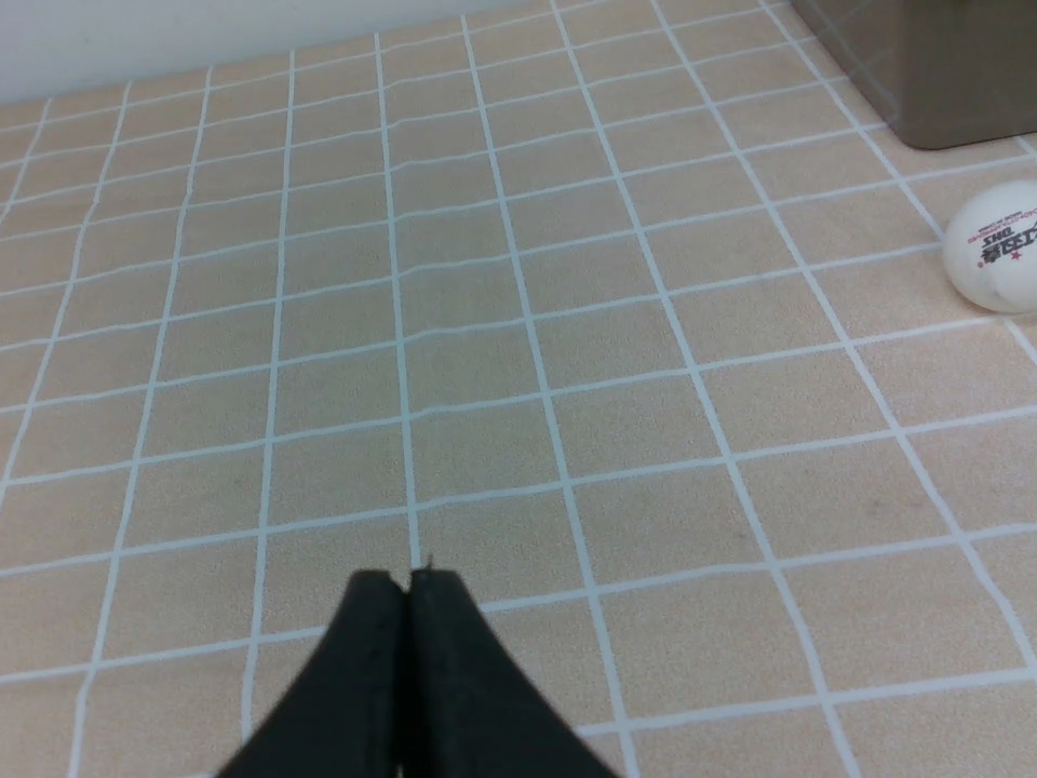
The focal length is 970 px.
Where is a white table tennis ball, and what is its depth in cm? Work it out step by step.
Position in the image: (1008, 241)
Opposite edges: (1007, 182), (1007, 312)
Apparent size = 312 - 182 = 130 px
Physical size ≈ 3.9 cm
Depth = focal length · physical size / apparent size = 970 · 3.9 / 130 = 29.1 cm
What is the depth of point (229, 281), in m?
0.400
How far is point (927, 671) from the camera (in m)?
0.224
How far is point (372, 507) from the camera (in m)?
0.295
